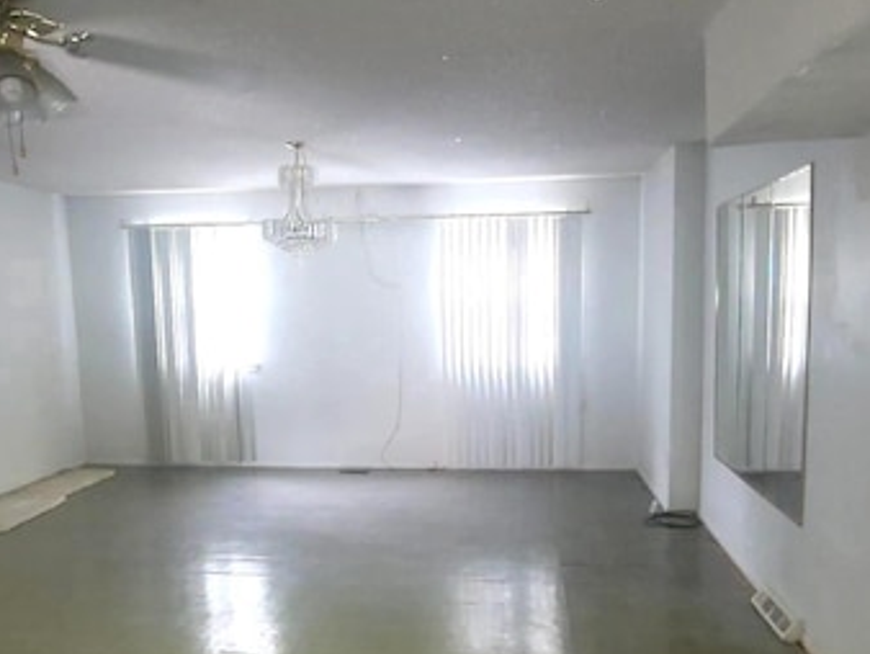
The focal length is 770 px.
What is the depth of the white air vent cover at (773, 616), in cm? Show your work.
Opposite edges: (752, 594), (802, 641)
Actual size ≈ 29.6 cm
Size in pixels = √((802 − 752)² + (641 − 594)²) = 69 px
Depth = focal length × actual size ÷ size in pixels = 770 × 29.6 ÷ 69 = 330.3 cm
